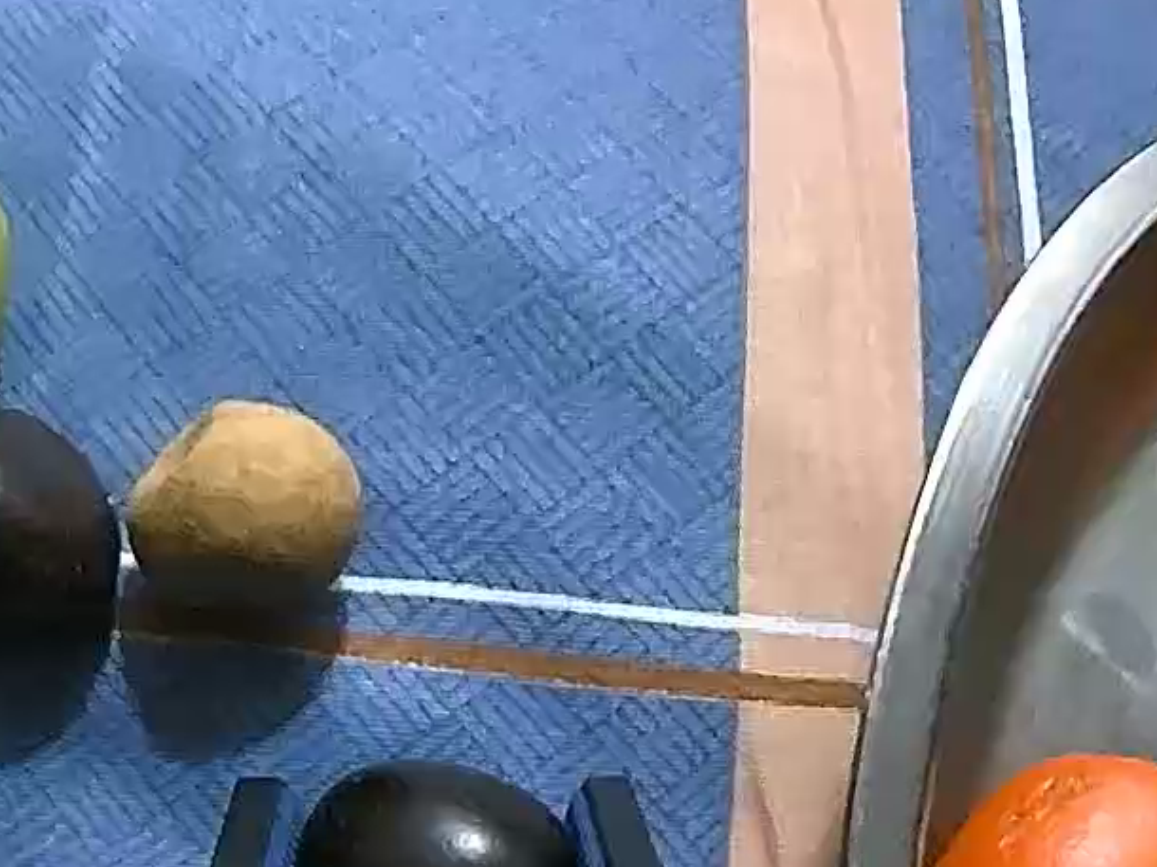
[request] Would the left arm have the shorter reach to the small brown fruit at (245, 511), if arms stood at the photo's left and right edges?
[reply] yes
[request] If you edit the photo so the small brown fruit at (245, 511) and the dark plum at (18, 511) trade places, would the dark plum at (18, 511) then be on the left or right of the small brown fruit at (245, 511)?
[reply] right
